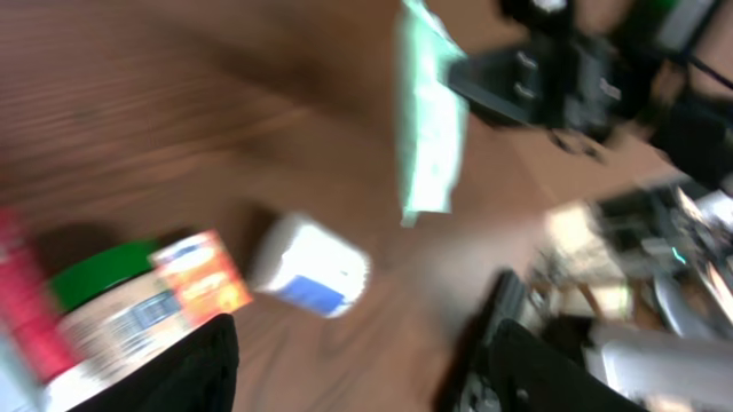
How far into the scene is the pale green soft pack, counting from the camera? A rough figure will do.

25 centimetres.

Report the horizontal and vertical correction that brings the gripper in line with the pale green soft pack. A rough figure will do.

4 centimetres to the right and 2 centimetres up, roughly.

